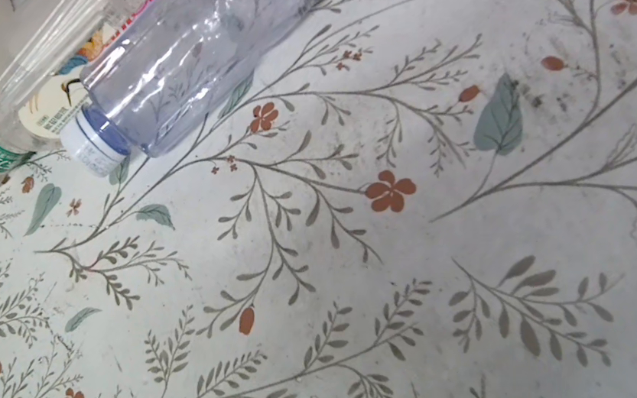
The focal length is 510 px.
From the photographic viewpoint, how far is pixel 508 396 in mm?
181

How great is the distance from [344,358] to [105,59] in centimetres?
16.8

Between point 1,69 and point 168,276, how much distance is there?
0.467 ft

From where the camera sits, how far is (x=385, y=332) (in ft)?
0.660

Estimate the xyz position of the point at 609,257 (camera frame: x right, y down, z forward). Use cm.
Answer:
(9.4, 1.8, 18.6)

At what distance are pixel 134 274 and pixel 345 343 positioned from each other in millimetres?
116

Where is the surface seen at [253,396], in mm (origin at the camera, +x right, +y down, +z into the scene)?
(-28, 77, 209)

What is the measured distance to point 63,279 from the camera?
0.267 m

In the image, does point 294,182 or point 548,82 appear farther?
point 294,182

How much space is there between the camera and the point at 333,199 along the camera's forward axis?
0.227 meters

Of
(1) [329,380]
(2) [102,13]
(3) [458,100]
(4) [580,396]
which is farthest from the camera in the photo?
(2) [102,13]

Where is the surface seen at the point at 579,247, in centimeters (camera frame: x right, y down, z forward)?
(8.7, 1.5, 19.0)

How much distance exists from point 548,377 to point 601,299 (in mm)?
30

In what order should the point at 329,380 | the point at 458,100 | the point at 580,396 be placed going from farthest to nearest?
1. the point at 458,100
2. the point at 329,380
3. the point at 580,396

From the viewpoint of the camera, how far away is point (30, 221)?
29.1 centimetres

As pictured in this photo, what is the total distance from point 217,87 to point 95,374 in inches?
5.83

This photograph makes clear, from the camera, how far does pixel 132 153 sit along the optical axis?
27.9 cm

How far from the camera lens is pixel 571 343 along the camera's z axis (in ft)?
0.594

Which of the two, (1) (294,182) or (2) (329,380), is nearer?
(2) (329,380)

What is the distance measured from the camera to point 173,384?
22.3 cm

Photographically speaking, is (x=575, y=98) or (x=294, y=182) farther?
(x=294, y=182)

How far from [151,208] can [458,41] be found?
6.49 inches

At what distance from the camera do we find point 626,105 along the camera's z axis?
0.201 m
